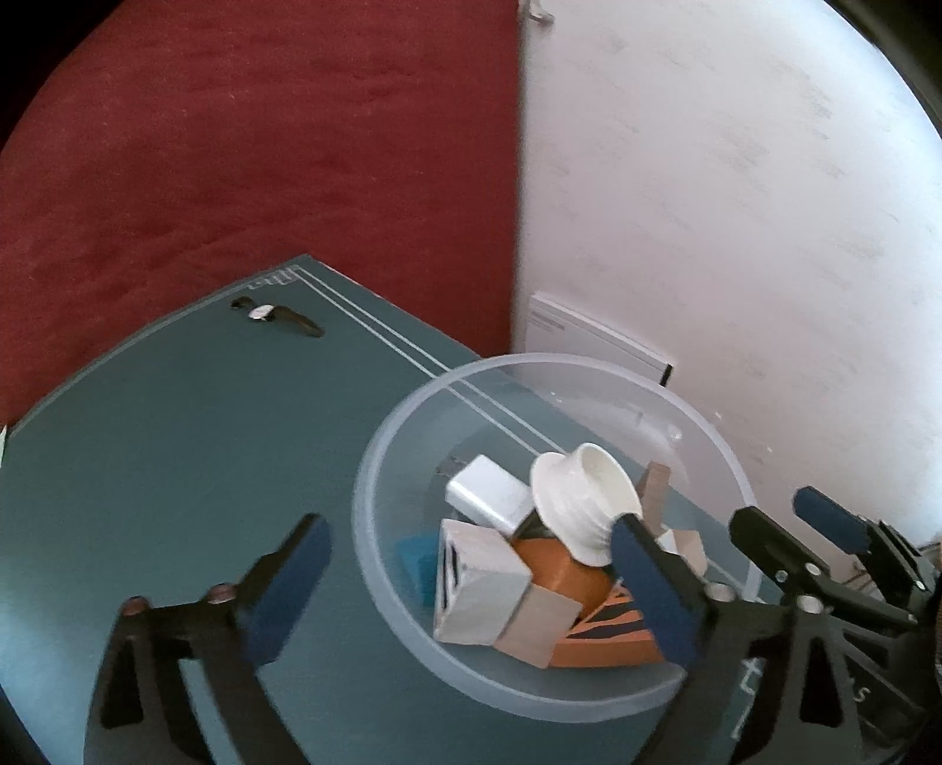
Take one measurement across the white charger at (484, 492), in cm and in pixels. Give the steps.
Real size ~ 4.3 cm
Endpoints: (457, 473), (524, 521)
Size in the image = sqrt((524 - 457)**2 + (521 - 473)**2) = 82 px
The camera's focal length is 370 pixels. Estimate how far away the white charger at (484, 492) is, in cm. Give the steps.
Depth = focal length * real size / size in the image = 370 * 4.3 / 82 = 19.4 cm
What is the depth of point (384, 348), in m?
0.314
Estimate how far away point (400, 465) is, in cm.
19.3
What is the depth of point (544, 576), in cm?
14.7
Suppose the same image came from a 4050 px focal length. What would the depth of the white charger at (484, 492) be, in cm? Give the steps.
Depth = focal length * real size / size in the image = 4050 * 4.3 / 82 = 212.4 cm
